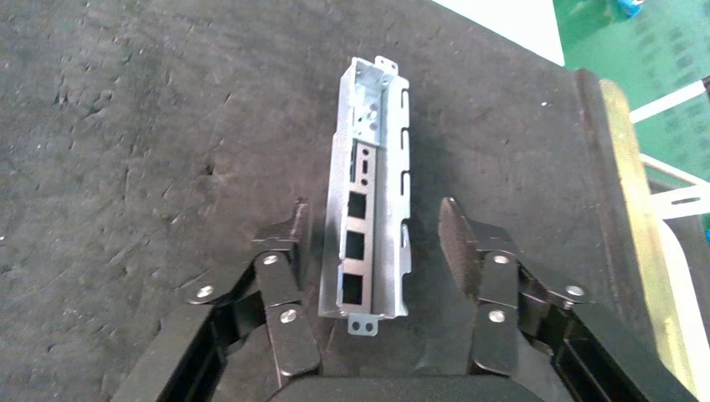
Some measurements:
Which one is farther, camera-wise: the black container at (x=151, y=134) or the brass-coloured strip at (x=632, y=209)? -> The brass-coloured strip
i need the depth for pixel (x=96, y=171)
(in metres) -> Approx. 0.139 metres
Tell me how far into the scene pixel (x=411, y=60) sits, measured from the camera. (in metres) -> Approx. 0.235 metres
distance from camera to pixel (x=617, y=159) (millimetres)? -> Approx. 308 millimetres
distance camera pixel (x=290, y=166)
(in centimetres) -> Approx. 17.7 centimetres
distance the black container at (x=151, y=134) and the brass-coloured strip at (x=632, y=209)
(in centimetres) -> Approx. 34.6 centimetres
